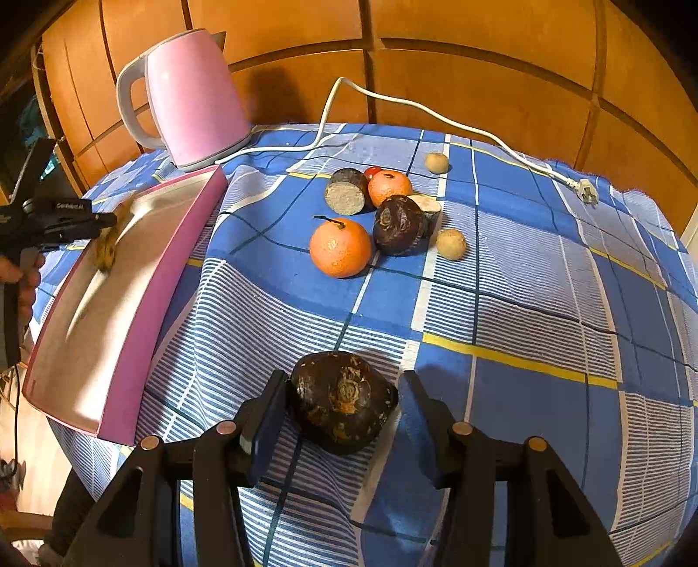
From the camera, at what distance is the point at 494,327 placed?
0.148 metres

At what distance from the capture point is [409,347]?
14.5cm

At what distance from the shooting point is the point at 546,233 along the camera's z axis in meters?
0.198

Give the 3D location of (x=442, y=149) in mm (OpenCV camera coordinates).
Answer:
(131, -204, 295)

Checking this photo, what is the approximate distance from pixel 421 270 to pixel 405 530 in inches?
6.26

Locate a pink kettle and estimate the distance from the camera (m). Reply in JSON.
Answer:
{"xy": [194, 96], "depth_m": 0.247}

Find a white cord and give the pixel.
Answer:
[445,119]

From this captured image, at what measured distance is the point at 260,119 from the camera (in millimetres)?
433

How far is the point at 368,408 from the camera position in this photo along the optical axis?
10.5 cm

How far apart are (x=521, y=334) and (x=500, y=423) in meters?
0.062

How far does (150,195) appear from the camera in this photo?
0.267 meters

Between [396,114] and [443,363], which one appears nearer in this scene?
[443,363]

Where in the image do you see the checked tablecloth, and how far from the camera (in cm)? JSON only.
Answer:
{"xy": [524, 305], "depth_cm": 15.7}

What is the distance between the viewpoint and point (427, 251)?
19.2 centimetres

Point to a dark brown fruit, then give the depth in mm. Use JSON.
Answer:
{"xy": [343, 399], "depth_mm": 105}

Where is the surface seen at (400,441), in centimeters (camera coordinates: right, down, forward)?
(2.7, 6.5, 11.4)

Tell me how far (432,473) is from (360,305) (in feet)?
0.376

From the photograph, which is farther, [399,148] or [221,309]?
[399,148]

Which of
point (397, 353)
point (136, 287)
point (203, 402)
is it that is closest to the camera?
point (203, 402)

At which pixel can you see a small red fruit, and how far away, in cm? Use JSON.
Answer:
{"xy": [372, 171], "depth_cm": 22.6}

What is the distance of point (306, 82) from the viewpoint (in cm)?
35.0

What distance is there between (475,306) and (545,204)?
0.197m
